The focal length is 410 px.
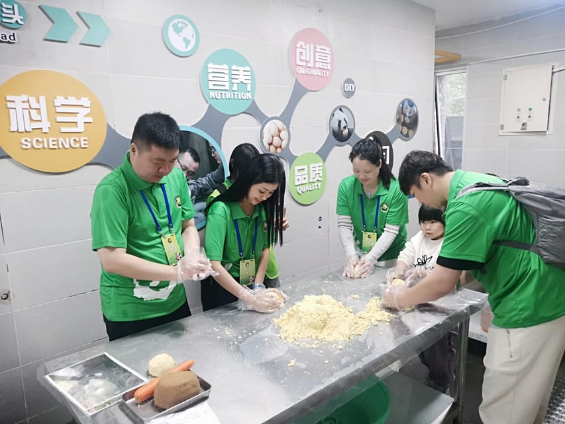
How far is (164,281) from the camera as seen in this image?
5.78 ft

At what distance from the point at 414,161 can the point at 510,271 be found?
1.78 feet

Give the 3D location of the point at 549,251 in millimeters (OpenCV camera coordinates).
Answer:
(932, 138, 1417)

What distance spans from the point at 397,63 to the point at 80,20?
2732mm

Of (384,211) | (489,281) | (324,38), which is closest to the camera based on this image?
(489,281)

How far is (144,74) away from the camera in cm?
225

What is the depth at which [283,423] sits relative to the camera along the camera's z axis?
1.17 metres

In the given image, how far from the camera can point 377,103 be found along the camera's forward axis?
3623 millimetres

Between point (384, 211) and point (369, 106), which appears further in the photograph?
point (369, 106)

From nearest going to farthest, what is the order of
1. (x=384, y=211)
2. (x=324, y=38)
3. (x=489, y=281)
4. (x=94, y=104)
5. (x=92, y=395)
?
(x=92, y=395) < (x=489, y=281) < (x=94, y=104) < (x=384, y=211) < (x=324, y=38)

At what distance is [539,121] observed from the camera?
4191 millimetres

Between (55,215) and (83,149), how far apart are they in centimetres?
36

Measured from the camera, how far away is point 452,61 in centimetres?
486

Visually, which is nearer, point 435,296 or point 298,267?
point 435,296

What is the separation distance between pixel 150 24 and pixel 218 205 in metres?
1.13

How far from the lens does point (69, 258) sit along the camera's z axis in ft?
6.93

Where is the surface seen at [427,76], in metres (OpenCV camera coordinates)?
(1.47, -1.38, 4.12)

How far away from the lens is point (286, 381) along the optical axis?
51.7 inches

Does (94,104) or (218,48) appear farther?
(218,48)

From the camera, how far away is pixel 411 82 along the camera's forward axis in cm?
394

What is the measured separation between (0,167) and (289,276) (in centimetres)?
202

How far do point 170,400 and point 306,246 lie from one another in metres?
2.18

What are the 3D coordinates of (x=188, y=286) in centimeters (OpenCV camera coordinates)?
(-60, 48, 259)
